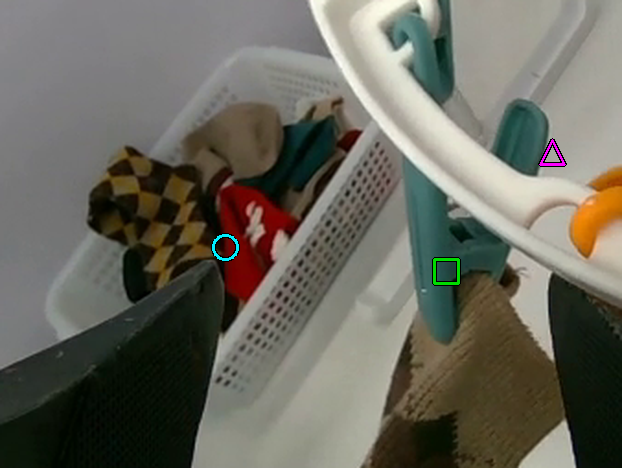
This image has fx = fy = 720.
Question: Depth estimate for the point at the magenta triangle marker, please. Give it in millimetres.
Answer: around 619 mm

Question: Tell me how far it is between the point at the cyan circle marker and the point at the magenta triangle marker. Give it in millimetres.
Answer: around 310 mm

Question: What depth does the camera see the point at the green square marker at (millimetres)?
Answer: around 155 mm

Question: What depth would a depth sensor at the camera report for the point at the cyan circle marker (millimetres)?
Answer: around 681 mm

